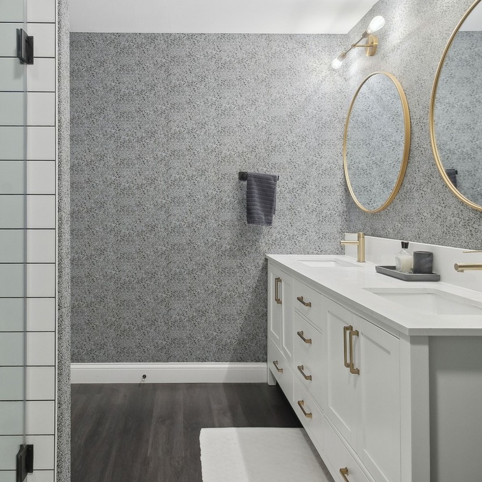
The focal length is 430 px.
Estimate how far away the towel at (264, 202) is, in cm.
290.0
